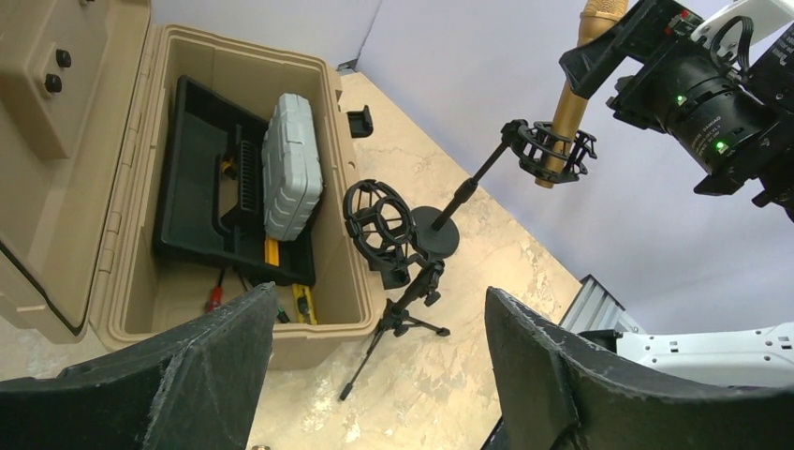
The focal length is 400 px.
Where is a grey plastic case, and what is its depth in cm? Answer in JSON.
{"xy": [290, 158], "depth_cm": 50.4}
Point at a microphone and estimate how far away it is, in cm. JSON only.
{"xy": [564, 127], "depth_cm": 49.0}
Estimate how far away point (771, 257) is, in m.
0.643
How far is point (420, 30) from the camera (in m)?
0.861
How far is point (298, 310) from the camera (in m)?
0.547
